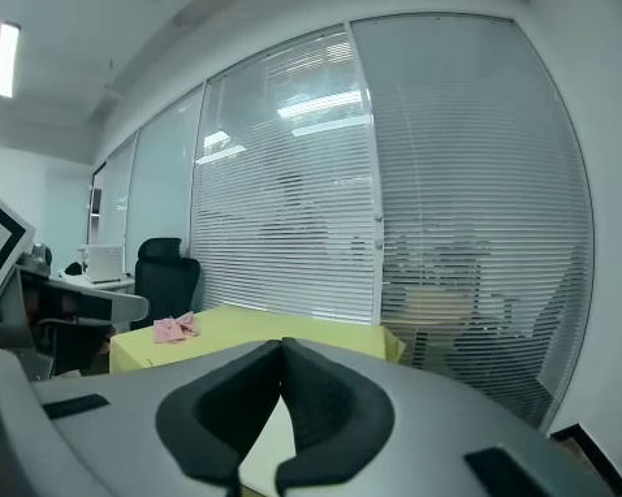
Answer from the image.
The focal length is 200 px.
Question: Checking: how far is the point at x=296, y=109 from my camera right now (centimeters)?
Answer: around 87.7 cm

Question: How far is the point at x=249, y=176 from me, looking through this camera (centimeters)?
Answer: around 95.5 cm

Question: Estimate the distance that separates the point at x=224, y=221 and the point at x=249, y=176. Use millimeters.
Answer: around 284 mm

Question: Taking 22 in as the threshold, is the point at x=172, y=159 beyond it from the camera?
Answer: yes

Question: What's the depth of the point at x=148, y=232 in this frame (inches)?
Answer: around 48.6 in

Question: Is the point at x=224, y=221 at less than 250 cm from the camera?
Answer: yes

